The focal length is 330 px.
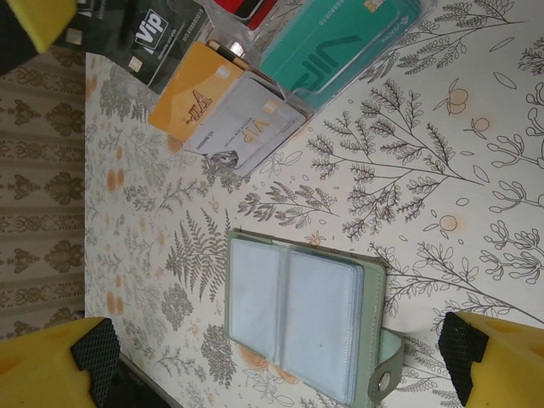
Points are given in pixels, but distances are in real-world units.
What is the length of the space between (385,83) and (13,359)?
21.8 centimetres

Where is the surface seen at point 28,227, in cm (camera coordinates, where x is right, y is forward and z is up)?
(-47.7, 63.6, -4.6)

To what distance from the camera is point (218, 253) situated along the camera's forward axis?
0.337m

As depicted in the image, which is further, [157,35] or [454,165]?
[157,35]

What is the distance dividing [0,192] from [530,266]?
77.5cm

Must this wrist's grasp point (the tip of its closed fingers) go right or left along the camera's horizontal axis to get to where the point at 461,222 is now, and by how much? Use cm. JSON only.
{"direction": "right", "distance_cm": 10.1}

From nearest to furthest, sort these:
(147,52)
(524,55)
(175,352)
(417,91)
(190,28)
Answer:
(524,55)
(417,91)
(190,28)
(147,52)
(175,352)

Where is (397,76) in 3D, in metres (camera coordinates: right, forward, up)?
(0.076, 0.205, 0.079)

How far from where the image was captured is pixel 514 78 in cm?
16.2

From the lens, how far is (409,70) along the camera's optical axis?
0.653ft

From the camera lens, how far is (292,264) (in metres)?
0.254

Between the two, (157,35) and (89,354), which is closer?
(89,354)

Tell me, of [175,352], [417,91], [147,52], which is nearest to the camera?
[417,91]

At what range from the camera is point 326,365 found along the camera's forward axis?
0.769 feet

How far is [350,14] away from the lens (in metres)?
0.185

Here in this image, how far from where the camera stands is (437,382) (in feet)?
0.619

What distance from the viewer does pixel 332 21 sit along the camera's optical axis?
18.7 cm

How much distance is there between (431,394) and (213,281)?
0.219m

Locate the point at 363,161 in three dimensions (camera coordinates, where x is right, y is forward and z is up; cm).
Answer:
(5.9, 22.2, 2.8)

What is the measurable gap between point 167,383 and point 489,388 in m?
0.431

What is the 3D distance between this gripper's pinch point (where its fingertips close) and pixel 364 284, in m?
0.137

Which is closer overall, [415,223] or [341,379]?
[415,223]

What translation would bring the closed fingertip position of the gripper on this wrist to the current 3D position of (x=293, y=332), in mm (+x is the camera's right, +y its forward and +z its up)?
(14, 161, -63)

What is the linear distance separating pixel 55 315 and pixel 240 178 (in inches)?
23.80

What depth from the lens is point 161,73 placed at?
25.4 centimetres

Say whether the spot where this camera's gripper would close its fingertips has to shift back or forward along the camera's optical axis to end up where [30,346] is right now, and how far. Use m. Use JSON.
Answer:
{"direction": "back", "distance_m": 0.020}

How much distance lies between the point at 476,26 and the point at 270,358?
26.9cm
